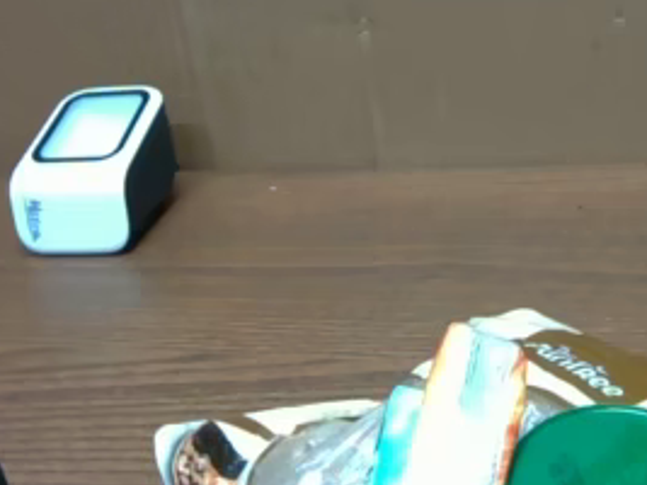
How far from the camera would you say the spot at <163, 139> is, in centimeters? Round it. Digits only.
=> 63
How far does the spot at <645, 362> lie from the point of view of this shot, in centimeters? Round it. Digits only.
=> 35
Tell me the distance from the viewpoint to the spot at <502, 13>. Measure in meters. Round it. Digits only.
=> 0.56
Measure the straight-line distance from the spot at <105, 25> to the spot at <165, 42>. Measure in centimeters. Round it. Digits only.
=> 6
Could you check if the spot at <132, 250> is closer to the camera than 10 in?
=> No.
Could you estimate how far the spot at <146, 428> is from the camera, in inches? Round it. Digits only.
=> 16
